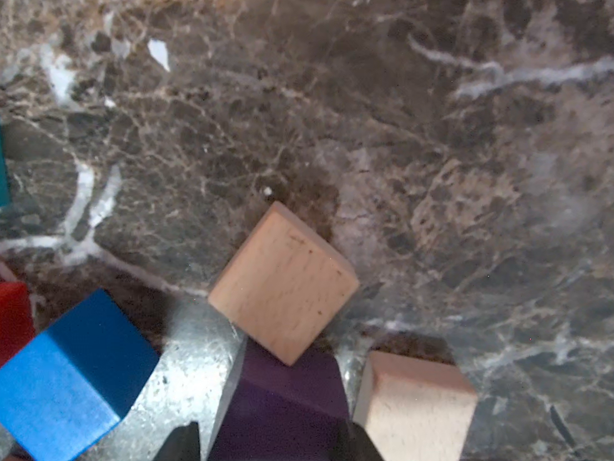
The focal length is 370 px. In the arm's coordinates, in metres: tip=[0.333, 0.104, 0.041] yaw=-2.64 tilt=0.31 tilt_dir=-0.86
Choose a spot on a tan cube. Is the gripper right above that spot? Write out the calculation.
Tan cube: pixel (285, 283)
Spot straight below the gripper: (264, 445)
Gap right in the picture ≈ 0.005 m
Gap up in the picture ≈ 0.037 m
Picture right, in the arm's axes = (cos(yaw), sin(yaw)) = (cos(-2.64), sin(-2.64)) = (-0.877, -0.481)
Picture up, in the arm's axes = (-sin(yaw), cos(yaw)) = (0.481, -0.877)
Move = gap right × picture right + gap up × picture up = 0.005 × (-0.877, -0.481) + 0.037 × (0.481, -0.877) = (0.013, -0.035) m
Target = tip + move = (0.333, 0.104) + (0.013, -0.035) = (0.346, 0.069) m
Distance to move = √(0.013² + (-0.035)²) = 0.037 m
Lined up (within 0.02 m)? 0.037 ≥ 0.02, so no
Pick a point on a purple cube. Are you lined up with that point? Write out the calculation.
Purple cube: pixel (282, 386)
Spot straight below the gripper: (264, 445)
Gap right in the picture ≈ 0.004 m
Gap up in the picture ≈ 0.012 m
Picture right, in the arm's axes = (cos(yaw), sin(yaw)) = (cos(-2.64), sin(-2.64)) = (-0.877, -0.481)
Picture up, in the arm's axes = (-sin(yaw), cos(yaw)) = (0.481, -0.877)
Move = gap right × picture right + gap up × picture up = 0.004 × (-0.877, -0.481) + 0.012 × (0.481, -0.877) = (0.002, -0.012) m
Target = tip + move = (0.333, 0.104) + (0.002, -0.012) = (0.335, 0.092) m
Distance to move = √(0.002² + (-0.012)²) = 0.012 m
Lined up (within 0.02 m)? 0.012 < 0.02, so yes
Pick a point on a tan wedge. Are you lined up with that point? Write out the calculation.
Tan wedge: pixel (414, 421)
Spot straight below the gripper: (264, 445)
Gap right in the picture ≈ 0.043 m
Gap up in the picture ≈ -0.003 m
Picture right, in the arm's axes = (cos(yaw), sin(yaw)) = (cos(-2.64), sin(-2.64)) = (-0.877, -0.481)
Picture up, in the arm's axes = (-sin(yaw), cos(yaw)) = (0.481, -0.877)
Move = gap right × picture right + gap up × picture up = 0.043 × (-0.877, -0.481) + (-0.003) × (0.481, -0.877) = (-0.039, -0.018) m
Target = tip + move = (0.333, 0.104) + (-0.039, -0.018) = (0.294, 0.086) m
Distance to move = √((-0.039)² + (-0.018)²) = 0.043 m
Lined up (within 0.02 m)? 0.043 ≥ 0.02, so no
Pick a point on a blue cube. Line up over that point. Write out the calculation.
Blue cube: pixel (68, 381)
Spot straight below the gripper: (264, 445)
Gap right in the picture ≈ -0.050 m
Gap up in the picture ≈ 0.015 m
Picture right, in the arm's axes = (cos(yaw), sin(yaw)) = (cos(-2.64), sin(-2.64)) = (-0.877, -0.481)
Picture up, in the arm's axes = (-sin(yaw), cos(yaw)) = (0.481, -0.877)
Move = gap right × picture right + gap up × picture up = -0.050 × (-0.877, -0.481) + 0.015 × (0.481, -0.877) = (0.051, 0.011) m
Target = tip + move = (0.333, 0.104) + (0.051, 0.011) = (0.384, 0.115) m
Distance to move = √(0.051² + 0.011²) = 0.052 m
Lined up before the move (within 0.02 m)? 0.052 ≥ 0.02, so no
